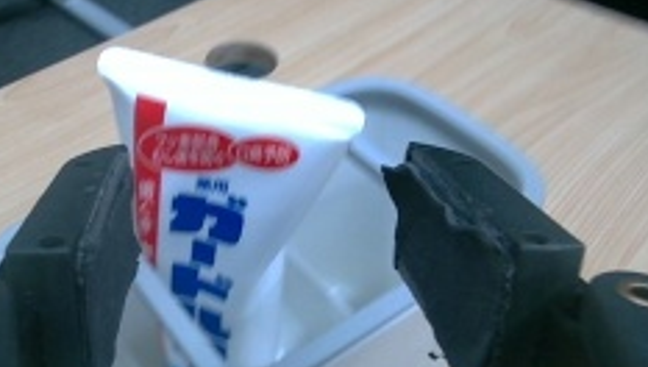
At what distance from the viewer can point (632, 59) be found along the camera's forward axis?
46.1 cm

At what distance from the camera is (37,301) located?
0.072 m

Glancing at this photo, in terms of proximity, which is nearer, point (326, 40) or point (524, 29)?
point (326, 40)

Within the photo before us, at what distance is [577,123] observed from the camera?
1.314 ft

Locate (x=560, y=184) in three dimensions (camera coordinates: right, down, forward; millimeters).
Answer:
(127, 1, 357)

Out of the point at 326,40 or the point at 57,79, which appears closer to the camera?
the point at 57,79

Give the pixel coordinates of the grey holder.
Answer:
[457, 145]

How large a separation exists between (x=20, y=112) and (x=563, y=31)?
391mm

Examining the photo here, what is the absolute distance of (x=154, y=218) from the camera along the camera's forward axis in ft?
0.474

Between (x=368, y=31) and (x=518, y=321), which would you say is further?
(x=368, y=31)

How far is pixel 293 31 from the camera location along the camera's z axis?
45.3cm

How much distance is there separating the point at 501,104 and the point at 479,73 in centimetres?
3.5

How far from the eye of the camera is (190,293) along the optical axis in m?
0.155

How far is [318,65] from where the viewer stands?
42.5 centimetres

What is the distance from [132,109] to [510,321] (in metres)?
0.090

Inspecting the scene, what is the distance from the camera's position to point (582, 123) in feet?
1.316

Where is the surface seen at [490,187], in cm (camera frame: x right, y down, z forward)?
(2.5, 0.1, 9.9)

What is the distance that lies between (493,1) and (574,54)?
8.4 centimetres
